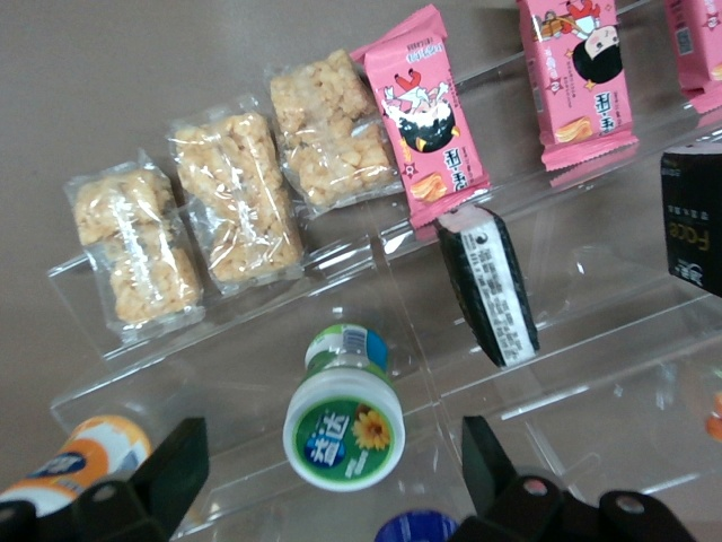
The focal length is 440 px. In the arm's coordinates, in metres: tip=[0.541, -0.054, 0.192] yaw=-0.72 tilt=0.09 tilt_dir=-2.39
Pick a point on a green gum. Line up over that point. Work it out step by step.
Green gum: at (344, 420)
Going straight down, the gripper lands at: (345, 367)
Error right in the image: about 0.000 m
Error up in the image: about -0.020 m
Image right, in the arm's axes = (cos(yaw), sin(yaw)) = (cos(-0.72), sin(-0.72)) = (0.752, -0.659)
Image up, in the arm's axes = (-sin(yaw), cos(yaw)) = (0.659, 0.752)
Move = error right * image right + error up * image up = 0.000 * (0.752, -0.659) + (-0.020) * (0.659, 0.752) = (-0.013, -0.015) m
Target = tip + move = (0.541, -0.054) + (-0.013, -0.015) = (0.528, -0.069) m
Length of the move = sqrt((-0.013)^2 + (-0.015)^2) = 0.01985 m
Lined up already (within 0.02 m)? 0.01985 < 0.02, so yes
